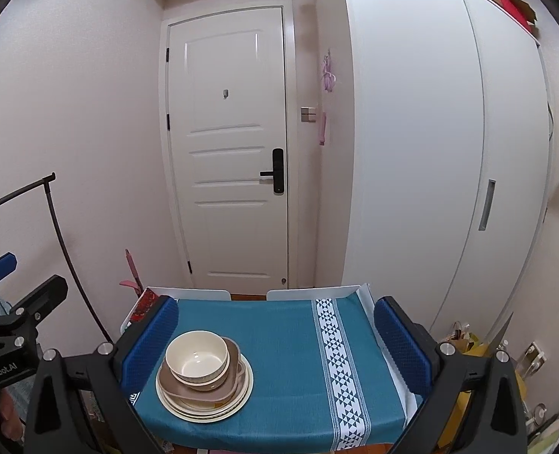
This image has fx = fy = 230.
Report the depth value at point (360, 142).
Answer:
55.6 cm
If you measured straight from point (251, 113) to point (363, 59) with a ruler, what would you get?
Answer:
79.7 cm
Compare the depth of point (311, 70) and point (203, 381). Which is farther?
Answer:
Point (311, 70)
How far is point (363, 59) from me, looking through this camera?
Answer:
45.9 cm
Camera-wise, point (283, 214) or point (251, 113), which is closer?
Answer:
Point (251, 113)
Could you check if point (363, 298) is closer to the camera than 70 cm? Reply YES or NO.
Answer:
YES
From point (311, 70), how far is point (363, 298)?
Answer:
111.1 cm
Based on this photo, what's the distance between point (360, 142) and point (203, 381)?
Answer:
62.7 cm
